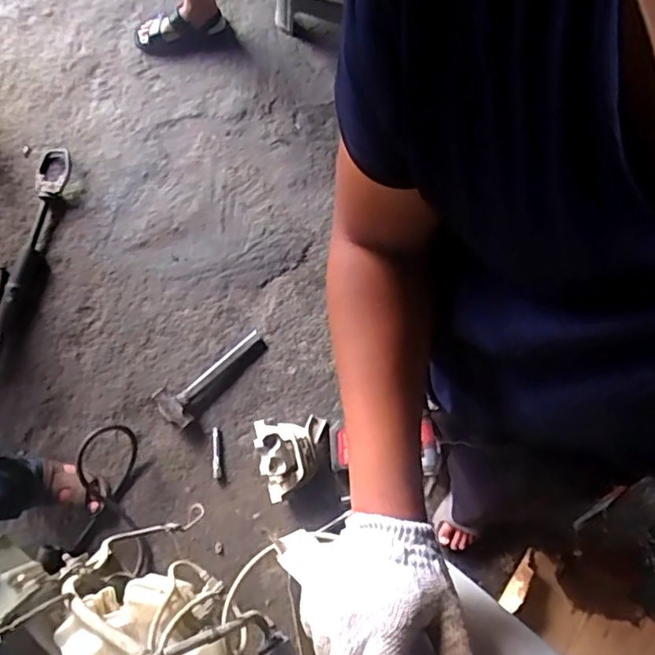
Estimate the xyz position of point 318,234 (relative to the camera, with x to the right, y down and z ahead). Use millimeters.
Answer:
(-24, -248, 1544)

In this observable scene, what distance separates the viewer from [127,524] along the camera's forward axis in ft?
4.560

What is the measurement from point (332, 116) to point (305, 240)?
0.380m

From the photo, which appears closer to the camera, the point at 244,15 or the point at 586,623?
the point at 586,623

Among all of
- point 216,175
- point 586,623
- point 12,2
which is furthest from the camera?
point 12,2

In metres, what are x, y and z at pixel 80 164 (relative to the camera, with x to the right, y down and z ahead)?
(-0.682, -0.450, 1.604)

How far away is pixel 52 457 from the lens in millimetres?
1416

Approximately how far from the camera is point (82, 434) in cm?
143.6

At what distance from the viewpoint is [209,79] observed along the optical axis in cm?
162.2

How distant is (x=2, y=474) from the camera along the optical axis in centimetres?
121.1

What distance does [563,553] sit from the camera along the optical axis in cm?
142.6

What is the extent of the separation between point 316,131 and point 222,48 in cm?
36.8

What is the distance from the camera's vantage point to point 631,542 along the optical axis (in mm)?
1421

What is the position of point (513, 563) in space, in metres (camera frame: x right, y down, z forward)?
(0.445, 0.563, 1.386)

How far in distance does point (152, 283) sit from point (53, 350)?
301 millimetres

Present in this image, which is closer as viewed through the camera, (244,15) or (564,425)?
(564,425)

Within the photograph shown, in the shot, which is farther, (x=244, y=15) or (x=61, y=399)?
(x=244, y=15)

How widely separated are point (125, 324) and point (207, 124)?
0.594 m

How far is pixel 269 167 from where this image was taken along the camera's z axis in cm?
158.7

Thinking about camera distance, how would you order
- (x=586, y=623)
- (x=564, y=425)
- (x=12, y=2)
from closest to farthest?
(x=564, y=425) < (x=586, y=623) < (x=12, y=2)

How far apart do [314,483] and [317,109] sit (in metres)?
1.000

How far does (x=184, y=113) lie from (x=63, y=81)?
1.175ft

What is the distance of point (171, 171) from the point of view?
1569 mm
